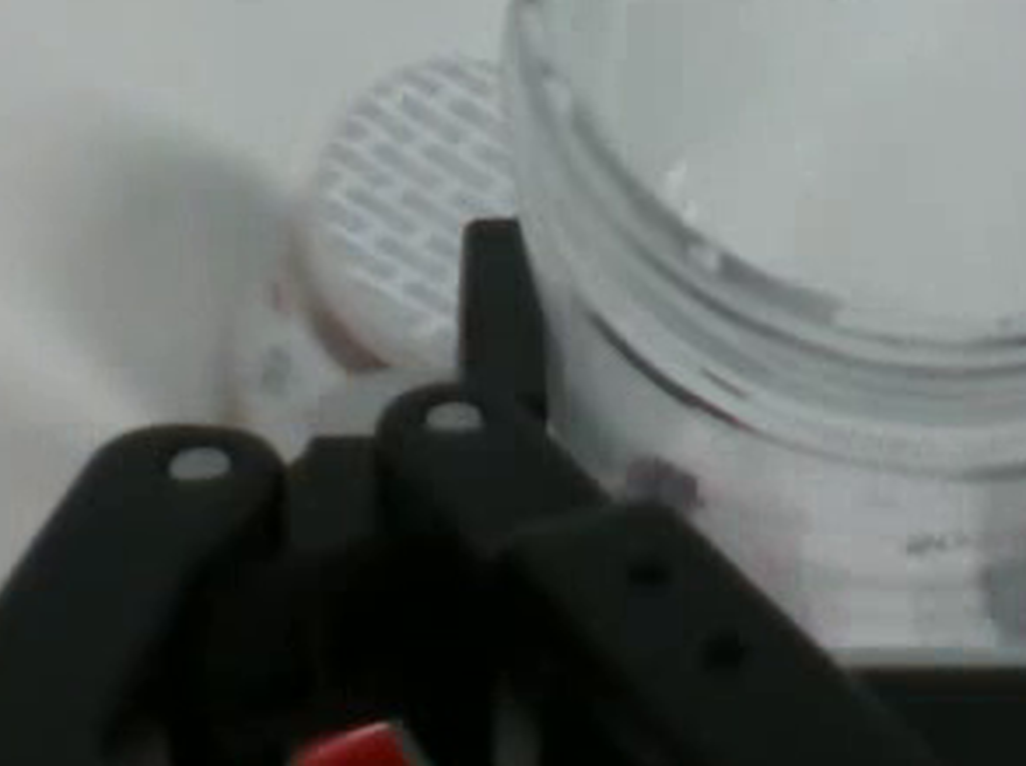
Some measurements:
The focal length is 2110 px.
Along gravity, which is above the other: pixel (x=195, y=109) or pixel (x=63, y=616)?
It's pixel (x=63, y=616).

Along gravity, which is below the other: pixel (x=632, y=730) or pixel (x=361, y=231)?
Pixel (x=361, y=231) is lower.

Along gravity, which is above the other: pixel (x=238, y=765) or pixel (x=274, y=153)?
It's pixel (x=238, y=765).

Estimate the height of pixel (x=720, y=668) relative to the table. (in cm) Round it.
It's 37cm up.

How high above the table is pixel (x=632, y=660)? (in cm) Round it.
Its height is 36cm.

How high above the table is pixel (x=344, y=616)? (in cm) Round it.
It's 33cm up.

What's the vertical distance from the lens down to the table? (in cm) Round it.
It's 47cm up.

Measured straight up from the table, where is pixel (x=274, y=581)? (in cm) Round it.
Its height is 33cm.

